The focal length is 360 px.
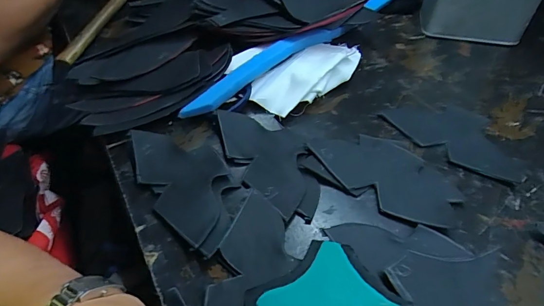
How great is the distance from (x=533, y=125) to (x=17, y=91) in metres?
0.83

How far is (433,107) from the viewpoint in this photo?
49.1 cm

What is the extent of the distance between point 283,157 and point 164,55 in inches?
10.74

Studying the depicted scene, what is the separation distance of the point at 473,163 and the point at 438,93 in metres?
0.13

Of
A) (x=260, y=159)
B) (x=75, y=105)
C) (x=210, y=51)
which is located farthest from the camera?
(x=210, y=51)

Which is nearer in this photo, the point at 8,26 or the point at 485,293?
the point at 485,293

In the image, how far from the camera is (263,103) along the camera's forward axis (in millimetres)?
489

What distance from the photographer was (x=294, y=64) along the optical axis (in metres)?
0.51

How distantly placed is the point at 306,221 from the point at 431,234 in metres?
0.12

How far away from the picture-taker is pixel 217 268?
0.35 meters

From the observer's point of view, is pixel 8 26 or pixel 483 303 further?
pixel 8 26

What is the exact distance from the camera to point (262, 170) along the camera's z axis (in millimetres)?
416

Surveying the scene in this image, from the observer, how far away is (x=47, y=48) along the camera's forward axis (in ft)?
2.33

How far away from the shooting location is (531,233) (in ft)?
1.20

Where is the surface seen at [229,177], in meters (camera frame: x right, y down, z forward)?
(-0.048, 0.027, 0.411)

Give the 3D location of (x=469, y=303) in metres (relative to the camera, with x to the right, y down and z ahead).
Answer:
(0.167, 0.127, 0.306)

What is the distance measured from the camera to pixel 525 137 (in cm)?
45.3

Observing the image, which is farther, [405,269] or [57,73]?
[57,73]

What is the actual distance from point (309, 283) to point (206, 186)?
0.507ft

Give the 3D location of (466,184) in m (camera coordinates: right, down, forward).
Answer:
(0.219, 0.036, 0.408)

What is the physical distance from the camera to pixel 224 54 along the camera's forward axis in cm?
52.4

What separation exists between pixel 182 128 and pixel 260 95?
0.11 metres

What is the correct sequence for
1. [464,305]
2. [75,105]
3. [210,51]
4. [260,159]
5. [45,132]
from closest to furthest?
1. [464,305]
2. [260,159]
3. [75,105]
4. [210,51]
5. [45,132]
